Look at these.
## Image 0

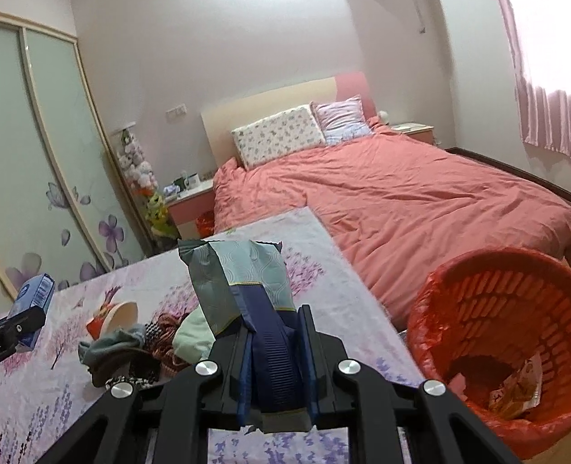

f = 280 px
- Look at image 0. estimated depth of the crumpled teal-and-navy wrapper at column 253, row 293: 0.1 m
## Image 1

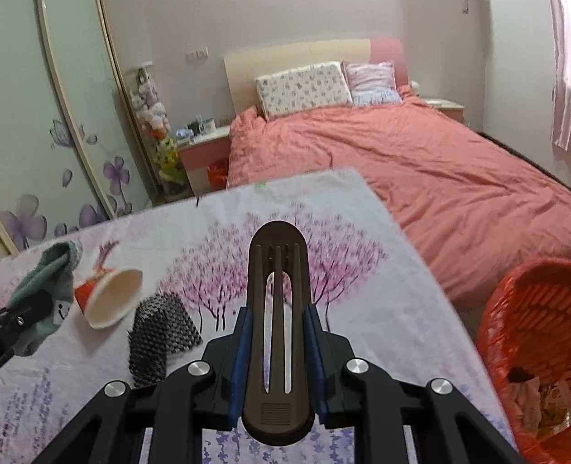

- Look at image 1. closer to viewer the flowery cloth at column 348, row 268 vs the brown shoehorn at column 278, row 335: the brown shoehorn
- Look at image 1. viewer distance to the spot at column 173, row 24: 1.6 m
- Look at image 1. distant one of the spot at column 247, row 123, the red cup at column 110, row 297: the spot at column 247, row 123
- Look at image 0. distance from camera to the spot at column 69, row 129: 1.5 m
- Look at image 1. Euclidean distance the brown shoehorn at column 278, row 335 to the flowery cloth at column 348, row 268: 0.2 m
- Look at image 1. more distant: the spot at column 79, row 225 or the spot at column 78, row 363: the spot at column 79, row 225
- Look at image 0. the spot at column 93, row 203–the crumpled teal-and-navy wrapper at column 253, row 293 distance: 2.1 m
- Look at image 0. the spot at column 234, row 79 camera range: 2.1 m
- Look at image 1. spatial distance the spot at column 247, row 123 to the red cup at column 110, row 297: 1.7 m
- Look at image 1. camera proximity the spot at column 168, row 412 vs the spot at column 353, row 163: the spot at column 168, row 412
